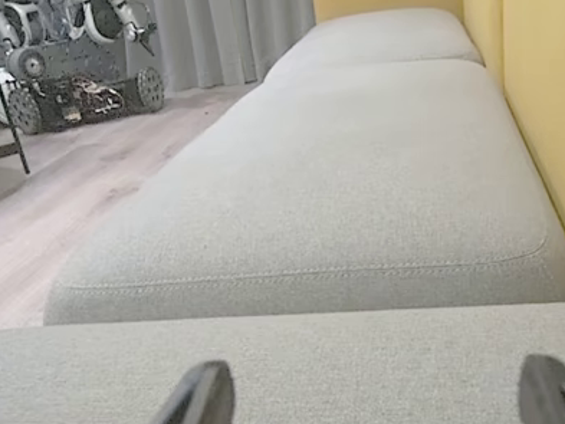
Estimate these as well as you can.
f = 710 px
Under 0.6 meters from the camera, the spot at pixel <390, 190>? no
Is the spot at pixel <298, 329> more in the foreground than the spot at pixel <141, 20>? yes
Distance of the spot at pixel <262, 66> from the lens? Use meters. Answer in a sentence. It's roughly 4.03 meters from the lens.
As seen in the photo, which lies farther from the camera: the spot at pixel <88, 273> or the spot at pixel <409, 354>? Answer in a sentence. The spot at pixel <88, 273>, it's more distant.
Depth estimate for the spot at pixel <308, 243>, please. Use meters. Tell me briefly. 0.73 meters from the camera.
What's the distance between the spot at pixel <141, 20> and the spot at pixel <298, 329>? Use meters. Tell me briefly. Approximately 3.38 meters.
